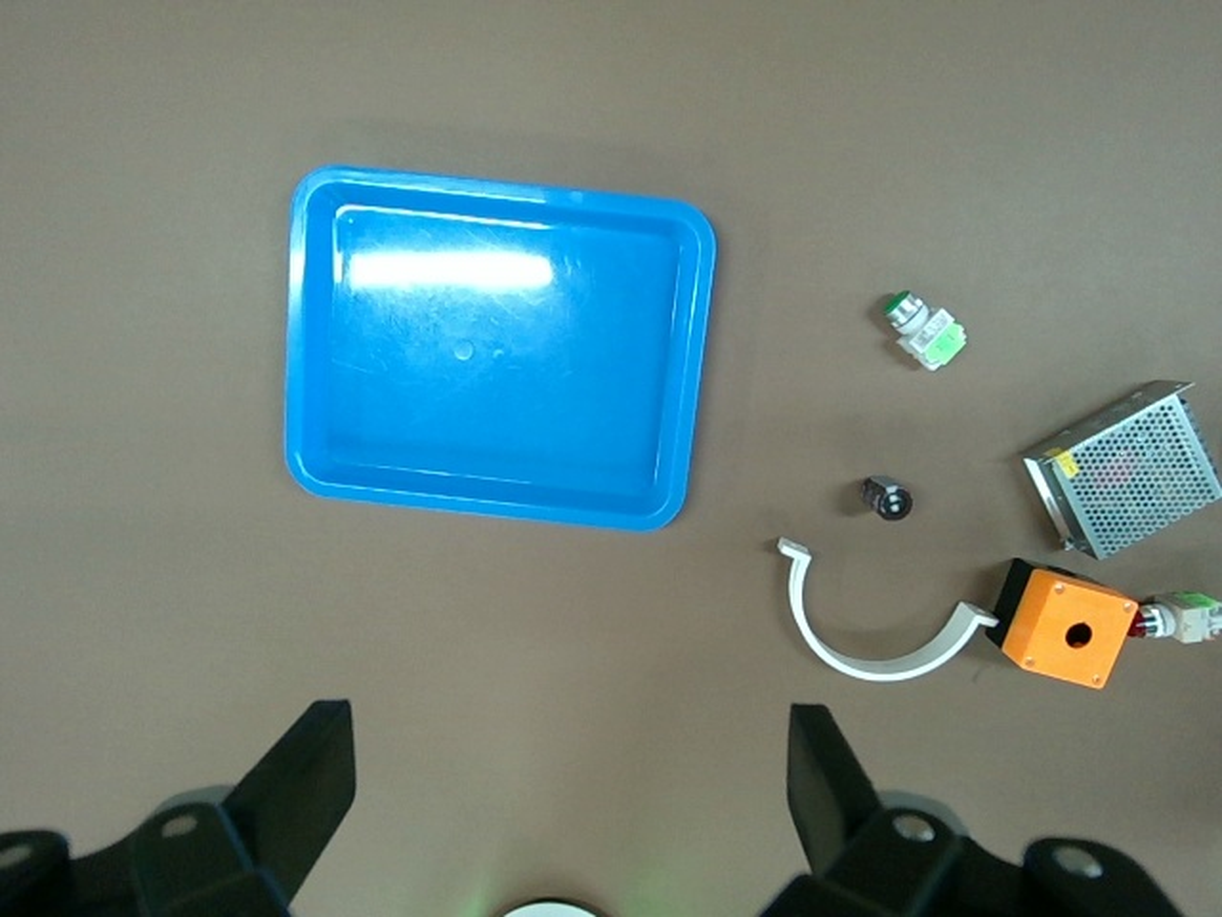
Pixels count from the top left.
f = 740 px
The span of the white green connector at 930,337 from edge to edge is forty millimetres.
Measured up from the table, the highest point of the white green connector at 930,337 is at thirty millimetres.
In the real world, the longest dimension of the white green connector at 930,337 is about sixty-five millimetres.
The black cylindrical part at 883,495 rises fifty-four millimetres from the table.
